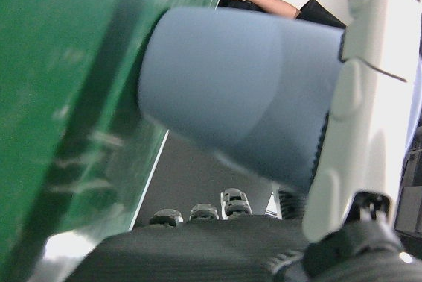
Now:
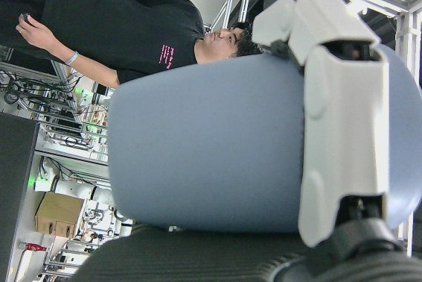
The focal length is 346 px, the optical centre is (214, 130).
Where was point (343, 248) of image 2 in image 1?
on the gripper
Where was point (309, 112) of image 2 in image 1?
moved
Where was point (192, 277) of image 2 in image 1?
on the gripper
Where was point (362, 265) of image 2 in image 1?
on the gripper
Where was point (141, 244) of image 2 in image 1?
on the gripper
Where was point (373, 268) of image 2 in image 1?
on the gripper
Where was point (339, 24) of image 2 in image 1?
moved
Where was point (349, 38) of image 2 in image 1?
moved
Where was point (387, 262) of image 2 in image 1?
on the gripper
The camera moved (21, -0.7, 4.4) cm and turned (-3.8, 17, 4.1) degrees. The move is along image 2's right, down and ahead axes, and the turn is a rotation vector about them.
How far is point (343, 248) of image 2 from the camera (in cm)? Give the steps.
Same point in image 1: it moves with the camera, so can't triangulate
Depth ≈ 6.7 cm
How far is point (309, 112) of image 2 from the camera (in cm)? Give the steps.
Same point in image 1: it moved, so can't triangulate
Depth ≈ 7.9 cm
